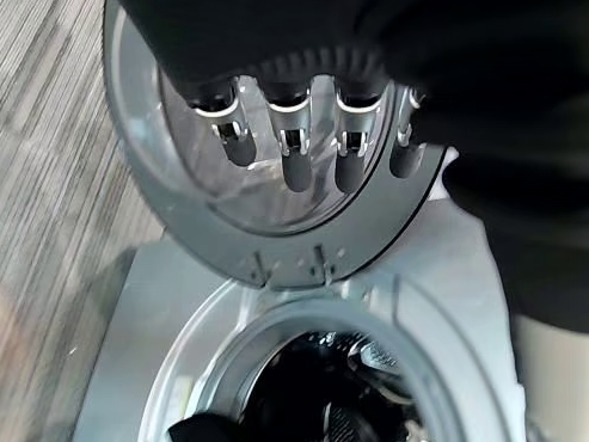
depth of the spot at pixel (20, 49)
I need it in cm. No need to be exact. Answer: About 59 centimetres
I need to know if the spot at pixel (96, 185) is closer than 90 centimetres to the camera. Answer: Yep
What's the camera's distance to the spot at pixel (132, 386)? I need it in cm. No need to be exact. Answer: About 53 centimetres
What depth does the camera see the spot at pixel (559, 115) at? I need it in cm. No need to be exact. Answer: About 5 centimetres
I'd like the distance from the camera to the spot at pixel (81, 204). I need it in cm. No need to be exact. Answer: About 63 centimetres
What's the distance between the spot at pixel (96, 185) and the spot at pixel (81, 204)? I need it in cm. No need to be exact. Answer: About 4 centimetres
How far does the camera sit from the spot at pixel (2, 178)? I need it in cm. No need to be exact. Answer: About 55 centimetres
